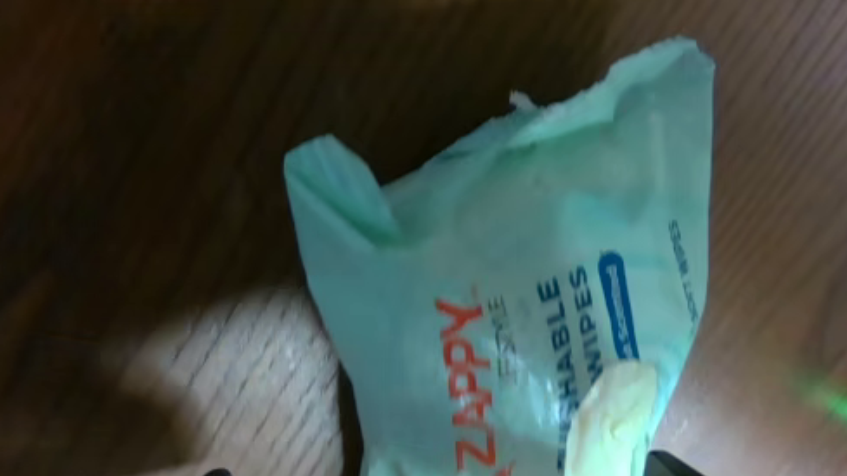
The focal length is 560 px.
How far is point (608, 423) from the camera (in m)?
0.09
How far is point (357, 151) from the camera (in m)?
0.10
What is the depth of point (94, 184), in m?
0.08
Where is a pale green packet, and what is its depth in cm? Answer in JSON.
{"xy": [508, 269], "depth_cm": 8.2}
